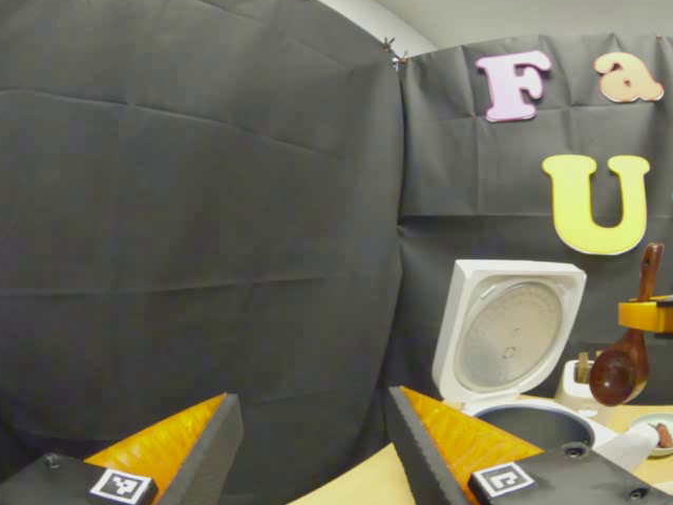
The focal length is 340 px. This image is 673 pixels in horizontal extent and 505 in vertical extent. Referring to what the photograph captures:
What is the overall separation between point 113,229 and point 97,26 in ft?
1.797

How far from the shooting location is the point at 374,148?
1190mm

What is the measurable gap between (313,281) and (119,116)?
28.22 inches

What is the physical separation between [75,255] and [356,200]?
0.858 m

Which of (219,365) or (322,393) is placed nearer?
(219,365)

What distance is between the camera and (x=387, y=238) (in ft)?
4.058

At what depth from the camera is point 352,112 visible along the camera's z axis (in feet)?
3.617

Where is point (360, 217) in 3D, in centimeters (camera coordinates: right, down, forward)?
(8.3, -13.2, 112.4)

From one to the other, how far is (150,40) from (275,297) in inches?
32.38

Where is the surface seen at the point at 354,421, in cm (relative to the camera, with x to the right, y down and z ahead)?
(8.1, 72.2, 111.7)

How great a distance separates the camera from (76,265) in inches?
19.52

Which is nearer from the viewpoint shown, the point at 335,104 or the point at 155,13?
the point at 155,13

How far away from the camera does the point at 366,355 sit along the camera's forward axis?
1.146 meters

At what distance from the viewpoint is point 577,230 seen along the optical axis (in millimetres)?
834

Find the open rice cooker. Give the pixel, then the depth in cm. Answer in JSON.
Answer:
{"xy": [508, 340], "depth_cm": 51.5}

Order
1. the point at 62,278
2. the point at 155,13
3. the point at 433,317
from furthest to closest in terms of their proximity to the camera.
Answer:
1. the point at 433,317
2. the point at 155,13
3. the point at 62,278

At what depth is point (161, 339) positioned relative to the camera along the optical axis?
25.00 inches

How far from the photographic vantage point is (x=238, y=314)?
791 millimetres
